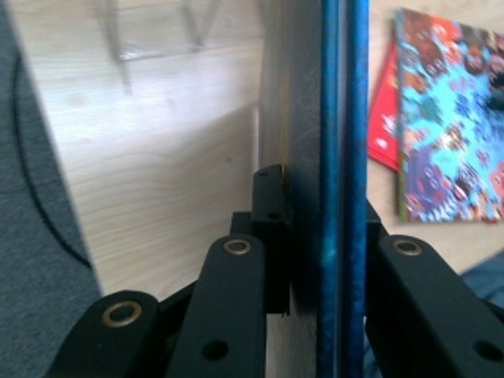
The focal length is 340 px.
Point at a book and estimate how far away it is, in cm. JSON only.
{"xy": [471, 158], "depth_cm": 44.2}
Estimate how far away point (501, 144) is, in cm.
46.4
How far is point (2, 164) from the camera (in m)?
0.817
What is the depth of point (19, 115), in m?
0.834
